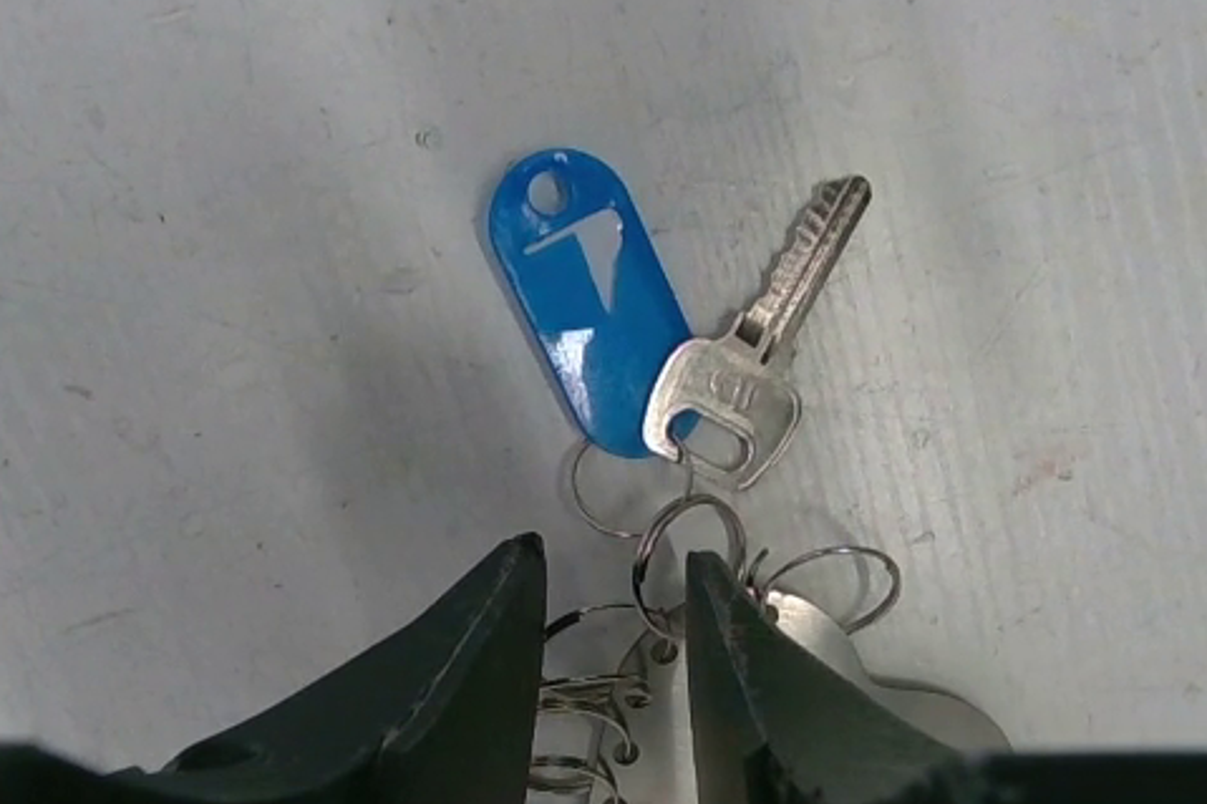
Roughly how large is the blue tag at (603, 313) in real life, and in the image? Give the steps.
Real size ≈ 4.2 cm
Edge pixels: (529, 156), (646, 405)
Apparent size = √((646 - 529)² + (405 - 156)²) = 275 px
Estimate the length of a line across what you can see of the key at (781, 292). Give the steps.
Real size ≈ 5.1 cm
Edge pixels: (694, 467), (838, 181)
Apparent size = √((838 - 694)² + (467 - 181)²) = 320 px
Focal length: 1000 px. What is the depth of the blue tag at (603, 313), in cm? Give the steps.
Depth = focal length · real size / apparent size = 1000 · 4.2 / 275 = 15.3 cm
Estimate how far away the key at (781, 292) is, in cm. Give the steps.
Depth = focal length · real size / apparent size = 1000 · 5.1 / 320 = 15.9 cm
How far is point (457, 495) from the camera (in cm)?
16.0
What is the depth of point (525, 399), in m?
0.158
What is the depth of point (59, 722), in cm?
15.9
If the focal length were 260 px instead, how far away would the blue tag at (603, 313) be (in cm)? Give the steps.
Depth = focal length · real size / apparent size = 260 · 4.2 / 275 = 4.0 cm
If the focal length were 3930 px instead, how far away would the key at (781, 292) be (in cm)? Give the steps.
Depth = focal length · real size / apparent size = 3930 · 5.1 / 320 = 62.6 cm
